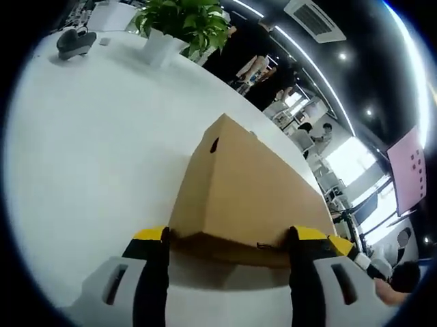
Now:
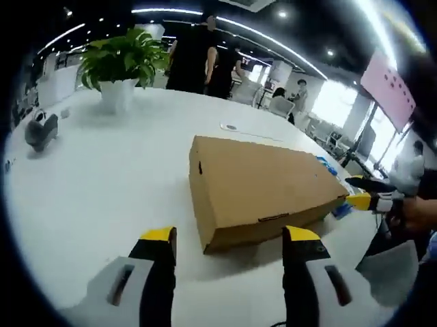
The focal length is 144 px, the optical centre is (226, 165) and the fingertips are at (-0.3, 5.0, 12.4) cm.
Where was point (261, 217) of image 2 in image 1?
[258, 241]
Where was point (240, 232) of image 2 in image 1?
[225, 247]
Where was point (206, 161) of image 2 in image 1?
[224, 142]
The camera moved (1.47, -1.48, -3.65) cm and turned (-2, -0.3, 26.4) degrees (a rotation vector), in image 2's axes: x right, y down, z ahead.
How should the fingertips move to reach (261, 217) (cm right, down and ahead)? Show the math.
In image 1: (258, 241)
Lens distortion: too large to triangulate
Depth by eye ≈ 13.3 cm
Right of the camera ≈ 3.4 cm
Down from the camera ≈ 5.1 cm
Offset = (right, down, depth) - fingertips = (3.4, 5.1, 13.3) - (-0.3, 5.0, 12.4) = (3.7, 0.1, 0.9) cm
Between the fingers? maybe
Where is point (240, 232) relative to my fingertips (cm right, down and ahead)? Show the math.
In image 1: (225, 247)
Lens distortion: too large to triangulate
Depth by eye ≈ 13.5 cm
Right of the camera ≈ 1.4 cm
Down from the camera ≈ 6.8 cm
Offset = (right, down, depth) - fingertips = (1.4, 6.8, 13.5) - (-0.3, 5.0, 12.4) = (1.7, 1.8, 1.1) cm
Between the fingers? maybe
